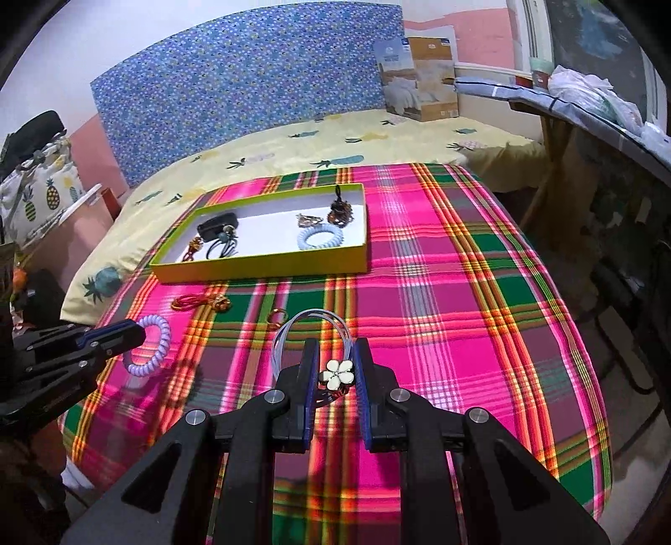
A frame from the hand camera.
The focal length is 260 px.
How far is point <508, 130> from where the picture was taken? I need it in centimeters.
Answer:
The camera is 91.0cm from point <508, 130>.
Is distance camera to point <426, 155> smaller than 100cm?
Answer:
Yes.
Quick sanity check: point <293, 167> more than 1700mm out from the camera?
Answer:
No.
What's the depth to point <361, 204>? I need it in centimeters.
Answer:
It's roughly 35.6cm from the lens.
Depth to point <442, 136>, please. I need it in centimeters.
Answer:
Its depth is about 89.7cm.
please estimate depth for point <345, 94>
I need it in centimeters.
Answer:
128.7cm, roughly.
